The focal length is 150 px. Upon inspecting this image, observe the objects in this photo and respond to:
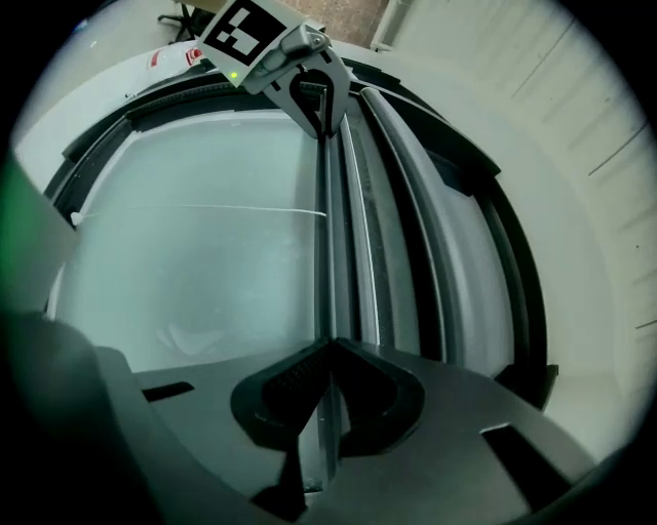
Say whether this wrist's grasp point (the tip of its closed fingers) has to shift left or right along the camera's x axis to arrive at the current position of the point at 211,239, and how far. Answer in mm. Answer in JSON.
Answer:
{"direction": "left", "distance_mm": 145}

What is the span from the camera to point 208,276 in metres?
0.154

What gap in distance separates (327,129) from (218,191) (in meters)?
0.186

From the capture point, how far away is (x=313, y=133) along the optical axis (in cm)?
16.9

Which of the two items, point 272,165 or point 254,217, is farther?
point 272,165

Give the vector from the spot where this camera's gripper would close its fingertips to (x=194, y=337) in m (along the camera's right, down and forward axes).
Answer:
(-0.145, 0.031, 0.023)

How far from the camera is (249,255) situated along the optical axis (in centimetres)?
17.3

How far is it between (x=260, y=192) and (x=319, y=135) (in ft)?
0.379

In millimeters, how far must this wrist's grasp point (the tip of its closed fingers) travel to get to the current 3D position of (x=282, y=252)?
112

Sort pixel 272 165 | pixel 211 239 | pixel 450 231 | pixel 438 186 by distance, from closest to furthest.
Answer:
pixel 450 231 → pixel 438 186 → pixel 211 239 → pixel 272 165

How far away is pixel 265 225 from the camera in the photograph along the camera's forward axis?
19.0 centimetres

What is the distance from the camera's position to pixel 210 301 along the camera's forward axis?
14.5 centimetres

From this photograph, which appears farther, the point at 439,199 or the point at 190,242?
the point at 190,242

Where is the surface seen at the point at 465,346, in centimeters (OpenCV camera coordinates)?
(10.1, 6.3, 8.7)

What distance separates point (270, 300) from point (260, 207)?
127mm

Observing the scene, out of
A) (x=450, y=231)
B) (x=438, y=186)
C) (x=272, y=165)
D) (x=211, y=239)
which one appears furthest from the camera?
(x=272, y=165)

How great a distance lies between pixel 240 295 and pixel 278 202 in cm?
13.5

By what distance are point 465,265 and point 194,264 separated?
0.291 meters

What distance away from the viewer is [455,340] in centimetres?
9.0

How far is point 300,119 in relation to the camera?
0.152 metres

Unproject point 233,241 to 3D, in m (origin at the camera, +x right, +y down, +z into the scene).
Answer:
(-0.122, -0.027, 0.174)

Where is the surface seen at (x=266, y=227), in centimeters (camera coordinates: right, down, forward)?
(-8.4, -4.7, 19.0)

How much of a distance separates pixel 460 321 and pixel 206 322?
240 mm

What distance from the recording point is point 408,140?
170 mm

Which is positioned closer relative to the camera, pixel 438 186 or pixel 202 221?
pixel 438 186

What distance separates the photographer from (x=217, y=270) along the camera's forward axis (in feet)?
0.520

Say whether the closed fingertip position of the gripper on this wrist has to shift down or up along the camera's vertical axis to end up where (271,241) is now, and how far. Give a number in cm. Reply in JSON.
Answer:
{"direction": "up", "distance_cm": 8.0}
